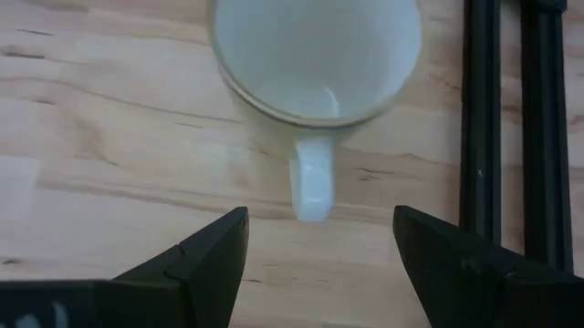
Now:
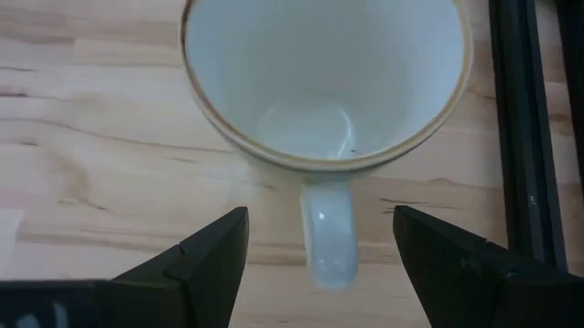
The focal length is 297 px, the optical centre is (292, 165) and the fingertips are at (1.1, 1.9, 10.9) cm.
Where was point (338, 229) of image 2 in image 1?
[321, 178]
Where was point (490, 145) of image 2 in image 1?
[452, 128]
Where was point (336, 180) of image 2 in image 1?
[323, 136]
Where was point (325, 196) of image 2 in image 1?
[313, 149]
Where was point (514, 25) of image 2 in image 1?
[481, 25]
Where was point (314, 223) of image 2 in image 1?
[302, 173]
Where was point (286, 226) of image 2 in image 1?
[276, 186]
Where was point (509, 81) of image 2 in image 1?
[473, 74]
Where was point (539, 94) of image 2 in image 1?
[496, 87]
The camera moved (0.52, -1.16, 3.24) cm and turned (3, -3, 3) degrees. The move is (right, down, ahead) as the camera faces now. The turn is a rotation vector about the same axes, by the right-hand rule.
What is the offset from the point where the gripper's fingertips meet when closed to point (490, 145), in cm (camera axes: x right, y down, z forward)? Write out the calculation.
Match in image 1: (452, 128)
Lens distortion: small
Without the rotation = (452, 128) rotated by (-3, 3, -3) degrees = (470, 134)
Parallax in x = 470 - 490 = -20 px
Pixels from centre = 470 - 292 = 178 px
Depth = (focal length · move right - pixels from centre · move ahead) / parallax = (297 · 0.52 - 178 · 3.24) / (-20) = (154.44 - 576.72) / (-20) = -422.28 / (-20) = 21.1 cm
Right of the camera = (x - centre x) · depth / focal length = (490 - 292) · 21.1 / 297 = 14.1 cm
Down from the camera = (y - centre y) · depth / focal length = (145 - 165) · 21.1 / 297 = -1.4 cm
From the fingertips = (right, down, depth) - fingertips = (14.1, -1.4, 21.1) - (1.1, 1.9, 10.9) = (13.0, -3.3, 10.2) cm
Between the fingers? no
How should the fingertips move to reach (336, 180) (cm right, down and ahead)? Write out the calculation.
Match in image 1: (323, 136)
Lens distortion: small
Without the rotation = (323, 136) rotated by (-3, 3, -3) degrees = (338, 149)
Parallax in y = 149 - 180 = -31 px
Pixels from centre = 149 - 165 = -16 px
Depth = (focal length · move down - pixels from centre · move ahead) / parallax = (297 · (-1.16) - (-16) · 3.24) / (-31) = (-344.52 - (-51.84)) / (-31) = -292.68 / (-31) = 9.4 cm
Right of the camera = (x - centre x) · depth / focal length = (336 - 292) · 9.4 / 297 = 1.4 cm
Down from the camera = (y - centre y) · depth / focal length = (180 - 165) · 9.4 / 297 = 0.5 cm
From the fingertips = (right, down, depth) - fingertips = (1.4, 0.5, 9.4) - (1.1, 1.9, 10.9) = (0.3, -1.4, -1.5) cm
Between the fingers? maybe
